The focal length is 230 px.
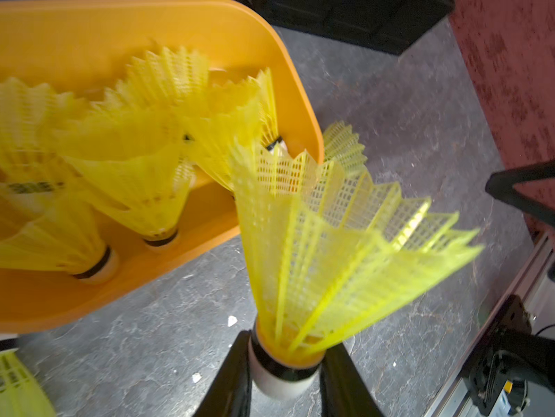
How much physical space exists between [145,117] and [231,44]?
4.42 inches

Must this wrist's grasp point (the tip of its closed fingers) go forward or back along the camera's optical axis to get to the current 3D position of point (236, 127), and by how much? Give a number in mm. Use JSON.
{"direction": "forward", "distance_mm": 60}

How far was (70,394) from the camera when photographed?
171mm

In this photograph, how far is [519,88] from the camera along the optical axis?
45.6 centimetres

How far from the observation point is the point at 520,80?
0.453m

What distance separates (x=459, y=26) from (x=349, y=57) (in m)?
0.381

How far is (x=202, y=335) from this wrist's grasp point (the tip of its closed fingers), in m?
0.143

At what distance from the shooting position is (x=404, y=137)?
35.6cm

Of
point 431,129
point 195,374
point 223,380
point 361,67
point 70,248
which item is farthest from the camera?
point 431,129

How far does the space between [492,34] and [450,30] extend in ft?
0.298

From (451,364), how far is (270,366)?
1.310 feet

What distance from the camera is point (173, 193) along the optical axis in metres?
0.149

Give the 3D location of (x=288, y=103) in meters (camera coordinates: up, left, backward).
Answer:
(0.092, -0.010, -0.218)

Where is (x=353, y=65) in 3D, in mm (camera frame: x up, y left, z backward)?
(192, -111, -332)

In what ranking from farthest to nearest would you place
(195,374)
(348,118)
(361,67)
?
(361,67)
(348,118)
(195,374)

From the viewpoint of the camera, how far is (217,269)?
8.70 inches

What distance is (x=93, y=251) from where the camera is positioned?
0.157m

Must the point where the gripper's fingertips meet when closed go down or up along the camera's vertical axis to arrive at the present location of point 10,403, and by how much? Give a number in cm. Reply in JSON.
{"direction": "down", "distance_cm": 5.1}

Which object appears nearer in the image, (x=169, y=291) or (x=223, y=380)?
(x=223, y=380)

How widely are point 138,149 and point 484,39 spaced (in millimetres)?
681

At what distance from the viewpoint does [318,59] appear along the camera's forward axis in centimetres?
30.7

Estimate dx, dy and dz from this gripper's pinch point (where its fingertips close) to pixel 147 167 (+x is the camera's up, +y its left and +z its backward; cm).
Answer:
(7.0, 7.3, -3.2)

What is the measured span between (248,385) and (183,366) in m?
0.169

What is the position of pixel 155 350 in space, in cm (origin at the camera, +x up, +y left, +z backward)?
(-10.7, 9.8, -19.4)

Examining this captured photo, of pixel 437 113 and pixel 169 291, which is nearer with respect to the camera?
pixel 169 291

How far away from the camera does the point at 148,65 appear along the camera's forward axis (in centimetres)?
16.9

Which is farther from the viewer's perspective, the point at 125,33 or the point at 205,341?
the point at 205,341
